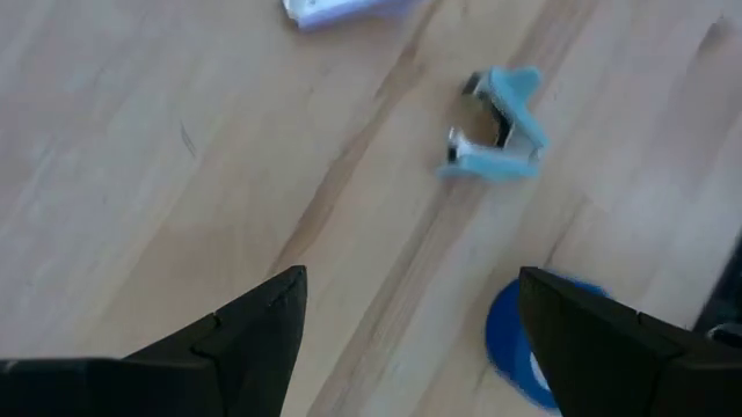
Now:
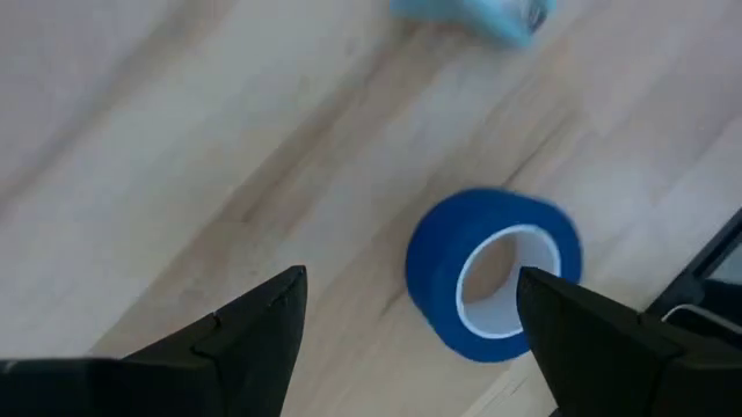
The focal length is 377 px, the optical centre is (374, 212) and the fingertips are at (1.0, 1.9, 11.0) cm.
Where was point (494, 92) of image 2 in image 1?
[518, 208]
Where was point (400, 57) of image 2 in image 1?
[447, 206]
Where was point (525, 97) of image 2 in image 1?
[542, 204]
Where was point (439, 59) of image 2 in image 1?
[474, 200]
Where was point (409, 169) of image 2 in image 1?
[472, 273]
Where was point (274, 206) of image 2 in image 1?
[386, 326]
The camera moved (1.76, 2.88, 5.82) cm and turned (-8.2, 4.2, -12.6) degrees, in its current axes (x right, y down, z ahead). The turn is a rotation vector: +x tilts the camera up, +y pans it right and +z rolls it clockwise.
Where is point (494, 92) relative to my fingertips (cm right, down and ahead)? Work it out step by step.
Same point in image 1: (518, 208)
Lens distortion: small
With the camera's turn undone = (518, 208) rotated by (8.2, -4.2, 12.6) degrees = (491, 183)
Disparity in y = 183 - 92 = 91 px
Pixels from centre = 183 - 212 = -29 px
Depth = (focal length · move down - pixels from centre · move ahead) / disparity = (377 · 2.88 - (-29) · 5.82) / 91 = (1085.76 - (-168.78)) / 91 = 1254.54 / 91 = 13.8 cm
Right of the camera = (x - centre x) · depth / focal length = (494 - 374) · 13.8 / 377 = 4.4 cm
Down from the camera = (y - centre y) · depth / focal length = (92 - 212) · 13.8 / 377 = -4.4 cm
From the fingertips = (right, down, depth) - fingertips = (4.4, -4.4, 13.8) - (1.0, 1.9, 11.0) = (3.4, -6.3, 2.8) cm
Would closing now pinch that exact spot? no
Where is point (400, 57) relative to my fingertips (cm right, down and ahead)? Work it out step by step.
Same point in image 1: (447, 206)
Lens distortion: small
With the camera's turn undone = (447, 206) rotated by (8.2, -4.2, 12.6) degrees = (425, 165)
Disparity in y = 165 - 57 = 108 px
Pixels from centre = 165 - 212 = -47 px
Depth = (focal length · move down - pixels from centre · move ahead) / disparity = (377 · 2.88 - (-47) · 5.82) / 108 = (1085.76 - (-273.54)) / 108 = 1359.3 / 108 = 12.6 cm
Right of the camera = (x - centre x) · depth / focal length = (400 - 374) · 12.6 / 377 = 0.9 cm
Down from the camera = (y - centre y) · depth / focal length = (57 - 212) · 12.6 / 377 = -5.2 cm
From the fingertips = (right, down, depth) - fingertips = (0.9, -5.2, 12.6) - (1.0, 1.9, 11.0) = (-0.1, -7.1, 1.6) cm
Would closing now pinch that exact spot? no
